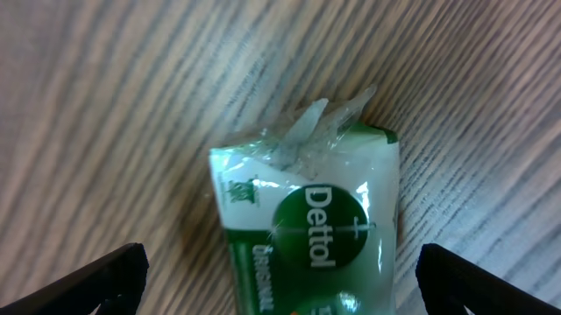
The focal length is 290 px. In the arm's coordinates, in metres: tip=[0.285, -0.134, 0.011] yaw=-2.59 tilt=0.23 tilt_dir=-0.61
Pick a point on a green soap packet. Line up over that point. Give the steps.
Green soap packet: pixel (308, 235)
Where the gripper would land: (277, 260)
Error right in the image ≈ 0.010 m
Error up in the image ≈ 0.014 m
Image right, in the arm's axes = (cos(yaw), sin(yaw)) = (cos(-2.59), sin(-2.59)) = (-0.852, -0.524)
Image up, in the arm's axes = (-sin(yaw), cos(yaw)) = (0.524, -0.852)
Move = error right × image right + error up × image up = 0.010 × (-0.852, -0.524) + 0.014 × (0.524, -0.852) = (-0.001, -0.017) m
Target = tip + move = (0.285, -0.134) + (-0.001, -0.017) = (0.284, -0.151) m
Distance to move = √((-0.001)² + (-0.017)²) = 0.017 m
Lined up to begin with (within 0.02 m)? 0.017 < 0.02, so yes
